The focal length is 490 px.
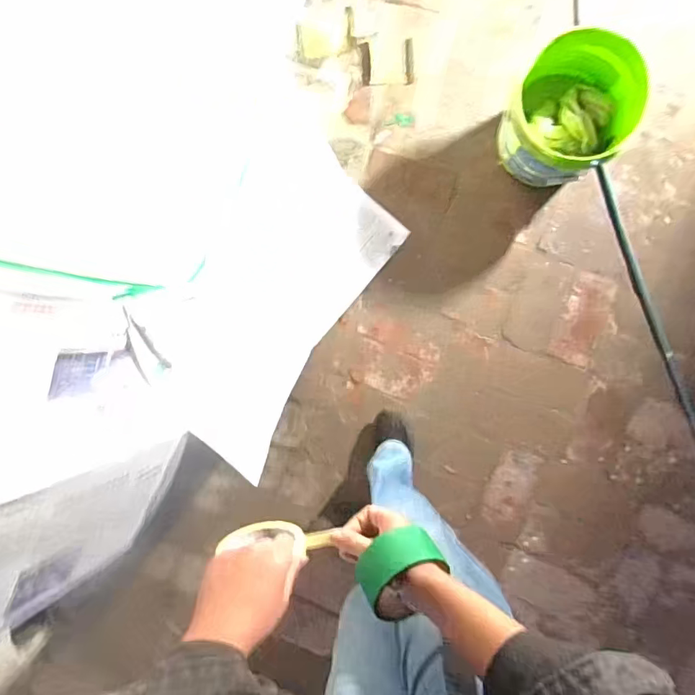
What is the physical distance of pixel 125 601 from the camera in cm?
130.8

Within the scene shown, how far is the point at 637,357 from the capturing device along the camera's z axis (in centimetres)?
111.4

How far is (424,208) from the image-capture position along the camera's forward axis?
1195mm

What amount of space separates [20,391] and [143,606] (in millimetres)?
957

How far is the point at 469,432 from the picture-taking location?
121.4 centimetres

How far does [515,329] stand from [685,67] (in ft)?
2.21

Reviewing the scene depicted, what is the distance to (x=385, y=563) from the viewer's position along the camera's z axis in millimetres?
486

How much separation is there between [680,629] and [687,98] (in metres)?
1.21

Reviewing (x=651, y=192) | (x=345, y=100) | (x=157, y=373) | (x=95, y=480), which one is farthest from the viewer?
(x=345, y=100)

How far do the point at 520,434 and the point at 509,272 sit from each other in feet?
1.28

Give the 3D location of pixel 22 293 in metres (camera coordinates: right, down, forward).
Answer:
(-0.364, -0.060, 0.549)

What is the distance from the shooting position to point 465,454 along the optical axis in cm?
122.0

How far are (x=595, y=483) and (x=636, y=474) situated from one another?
0.314 ft

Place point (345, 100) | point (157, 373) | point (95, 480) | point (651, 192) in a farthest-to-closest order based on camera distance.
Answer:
point (345, 100) > point (651, 192) > point (157, 373) > point (95, 480)

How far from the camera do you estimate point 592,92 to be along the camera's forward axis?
97.8 centimetres

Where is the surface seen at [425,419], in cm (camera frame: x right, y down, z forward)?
(19.5, 17.9, 122.8)

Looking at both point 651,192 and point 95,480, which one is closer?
point 95,480

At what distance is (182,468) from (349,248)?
724 millimetres

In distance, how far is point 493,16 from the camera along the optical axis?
1165 mm

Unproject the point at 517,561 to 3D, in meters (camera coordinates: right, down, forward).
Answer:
(0.406, 0.512, 1.174)

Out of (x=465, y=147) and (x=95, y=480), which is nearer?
(x=95, y=480)

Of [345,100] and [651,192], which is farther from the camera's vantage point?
[345,100]

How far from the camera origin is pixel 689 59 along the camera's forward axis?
107.2 cm
